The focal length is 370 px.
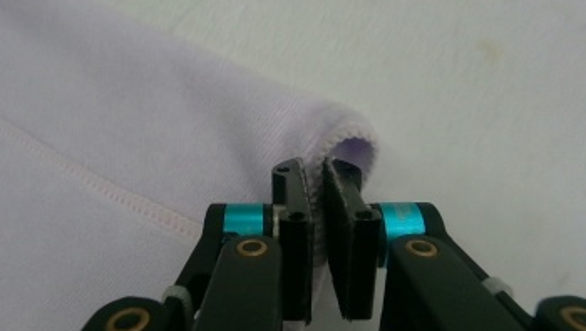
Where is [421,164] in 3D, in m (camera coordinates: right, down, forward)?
(0.041, 0.000, 0.120)

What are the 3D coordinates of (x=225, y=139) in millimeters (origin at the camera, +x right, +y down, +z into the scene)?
(-21, -8, 113)

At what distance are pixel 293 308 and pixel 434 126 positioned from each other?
81 mm

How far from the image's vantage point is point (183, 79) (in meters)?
0.137

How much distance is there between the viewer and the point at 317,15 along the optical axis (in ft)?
0.516

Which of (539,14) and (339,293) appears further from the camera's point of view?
(539,14)

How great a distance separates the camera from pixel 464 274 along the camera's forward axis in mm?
62

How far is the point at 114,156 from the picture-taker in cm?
12.9

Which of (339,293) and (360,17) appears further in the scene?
(360,17)

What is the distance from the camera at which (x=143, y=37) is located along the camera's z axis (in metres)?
0.160

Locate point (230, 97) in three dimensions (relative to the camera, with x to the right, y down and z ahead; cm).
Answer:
(-2.1, -2.2, 12.0)

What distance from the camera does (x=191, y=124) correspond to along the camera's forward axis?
0.399 feet

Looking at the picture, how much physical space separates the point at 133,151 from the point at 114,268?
4.1cm

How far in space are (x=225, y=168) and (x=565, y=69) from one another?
12.2cm

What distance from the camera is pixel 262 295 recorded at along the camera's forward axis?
0.183 ft

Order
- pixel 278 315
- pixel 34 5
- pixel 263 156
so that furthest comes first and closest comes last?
1. pixel 34 5
2. pixel 263 156
3. pixel 278 315

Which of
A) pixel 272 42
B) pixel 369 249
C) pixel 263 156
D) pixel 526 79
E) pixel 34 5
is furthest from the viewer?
pixel 34 5

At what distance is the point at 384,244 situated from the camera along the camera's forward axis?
0.078 meters

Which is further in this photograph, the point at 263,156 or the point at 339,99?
the point at 339,99

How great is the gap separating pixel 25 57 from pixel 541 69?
218 millimetres

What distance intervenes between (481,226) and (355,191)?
0.160 ft

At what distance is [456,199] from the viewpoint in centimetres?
11.3

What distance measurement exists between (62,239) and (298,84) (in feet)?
0.336
